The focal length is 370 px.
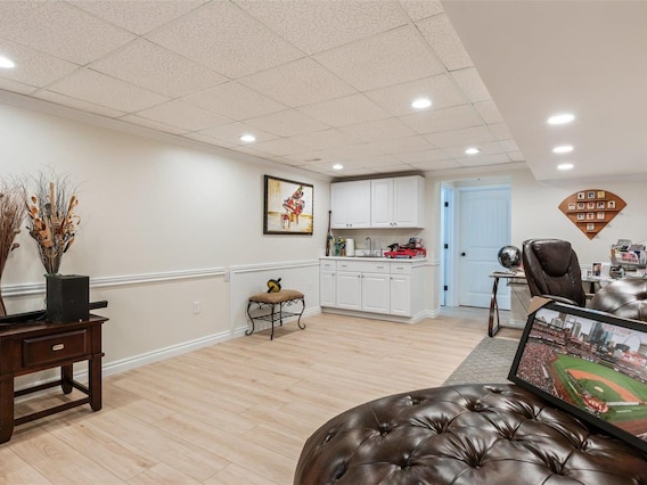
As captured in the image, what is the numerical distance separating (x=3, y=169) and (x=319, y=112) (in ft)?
7.84

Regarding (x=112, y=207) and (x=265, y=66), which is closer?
(x=265, y=66)

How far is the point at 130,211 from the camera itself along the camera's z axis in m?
3.58

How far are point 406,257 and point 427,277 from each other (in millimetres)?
531

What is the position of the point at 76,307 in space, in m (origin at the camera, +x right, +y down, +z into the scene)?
(-1.73, 0.46, 2.66)

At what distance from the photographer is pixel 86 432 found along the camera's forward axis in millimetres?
2431

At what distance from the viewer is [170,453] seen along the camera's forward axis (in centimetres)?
218

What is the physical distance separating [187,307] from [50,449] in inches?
76.1

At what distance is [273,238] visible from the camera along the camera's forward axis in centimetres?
525

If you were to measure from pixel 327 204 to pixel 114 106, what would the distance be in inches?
147

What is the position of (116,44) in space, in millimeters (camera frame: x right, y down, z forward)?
(-1123, -1076, 2060)

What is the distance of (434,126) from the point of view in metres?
3.39

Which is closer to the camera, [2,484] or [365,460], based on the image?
[365,460]

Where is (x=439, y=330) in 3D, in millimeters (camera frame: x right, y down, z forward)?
(1563, 1189, 4961)

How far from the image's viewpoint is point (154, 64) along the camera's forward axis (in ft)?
7.48

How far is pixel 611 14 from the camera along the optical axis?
49.0 inches

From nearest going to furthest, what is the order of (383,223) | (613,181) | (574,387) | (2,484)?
1. (574,387)
2. (2,484)
3. (613,181)
4. (383,223)

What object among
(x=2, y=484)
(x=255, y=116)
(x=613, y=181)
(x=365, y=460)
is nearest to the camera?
(x=365, y=460)

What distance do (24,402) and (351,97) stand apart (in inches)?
132

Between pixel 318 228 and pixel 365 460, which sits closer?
pixel 365 460

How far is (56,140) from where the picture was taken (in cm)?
308

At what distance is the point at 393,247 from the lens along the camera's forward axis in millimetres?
5963

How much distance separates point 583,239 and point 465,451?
4.77 metres
